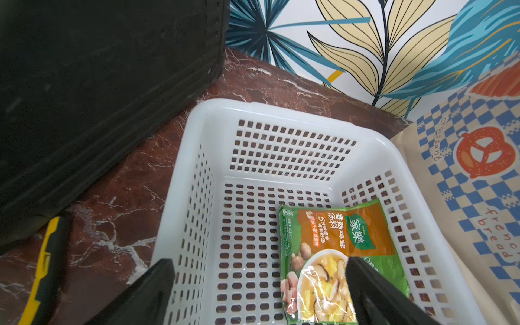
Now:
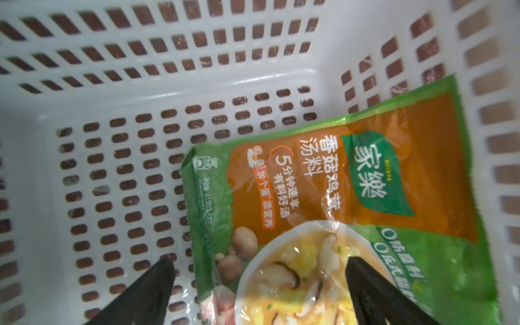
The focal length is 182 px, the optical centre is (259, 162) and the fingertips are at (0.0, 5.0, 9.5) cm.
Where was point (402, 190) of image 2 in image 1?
[370, 239]
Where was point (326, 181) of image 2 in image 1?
[339, 232]
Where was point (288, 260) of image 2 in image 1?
[324, 264]
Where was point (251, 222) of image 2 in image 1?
[308, 241]
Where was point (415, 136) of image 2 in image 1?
[372, 218]
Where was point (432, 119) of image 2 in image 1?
[375, 211]
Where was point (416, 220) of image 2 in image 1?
[376, 250]
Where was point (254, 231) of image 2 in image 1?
[310, 246]
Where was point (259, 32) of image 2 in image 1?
[315, 170]
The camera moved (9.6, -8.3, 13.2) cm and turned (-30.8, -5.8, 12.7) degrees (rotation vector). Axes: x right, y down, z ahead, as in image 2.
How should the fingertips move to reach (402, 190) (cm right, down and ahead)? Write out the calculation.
Same point in image 1: (370, 239)
Lens distortion: small, but non-square pixels can throw off triangulation
Depth ≈ 9.2 cm
Right of the camera = (x − centre x) × depth ÷ focal length = (402 − 259) × 9.2 ÷ 182 = 7.2 cm
Down from the camera = (y − centre y) × depth ÷ focal length = (190 − 162) × 9.2 ÷ 182 = 1.4 cm
From the fingertips = (right, down, depth) − fingertips = (7.2, 1.4, 9.2) − (0.0, 5.0, 9.5) = (7.2, -3.6, -0.3) cm
Between the fingers? no
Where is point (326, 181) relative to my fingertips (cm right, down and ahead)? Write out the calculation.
Same point in image 1: (339, 232)
Lens distortion: small, but non-square pixels can throw off triangulation
Depth ≈ 10.6 cm
Right of the camera = (x − centre x) × depth ÷ focal length = (326 − 259) × 10.6 ÷ 182 = 3.9 cm
Down from the camera = (y − centre y) × depth ÷ focal length = (181 − 162) × 10.6 ÷ 182 = 1.1 cm
From the fingertips = (right, down, depth) − fingertips = (3.9, 1.1, 10.6) − (0.0, 5.0, 9.5) = (3.9, -3.9, 1.1) cm
Between the fingers? no
